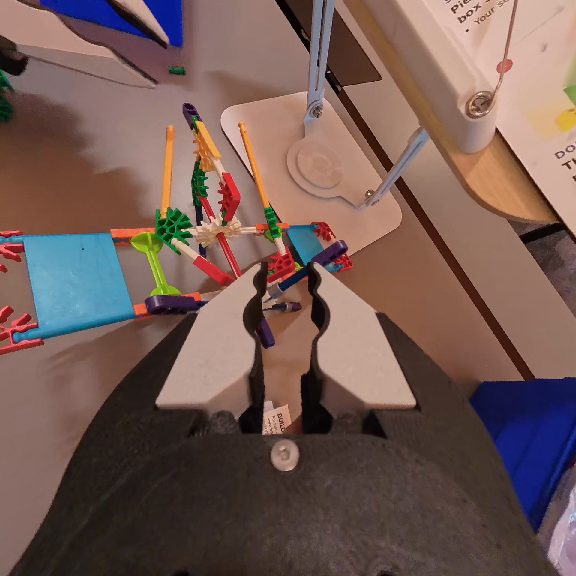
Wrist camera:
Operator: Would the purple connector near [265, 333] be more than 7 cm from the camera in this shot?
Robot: yes
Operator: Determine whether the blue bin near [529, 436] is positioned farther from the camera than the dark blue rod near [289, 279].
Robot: yes
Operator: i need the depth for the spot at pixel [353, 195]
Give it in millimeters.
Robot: 306 mm
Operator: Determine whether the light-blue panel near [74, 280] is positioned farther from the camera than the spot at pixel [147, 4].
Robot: no
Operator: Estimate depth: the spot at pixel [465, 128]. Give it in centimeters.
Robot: 12.4 cm
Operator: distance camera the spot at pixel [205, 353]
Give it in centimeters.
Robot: 7.6 cm
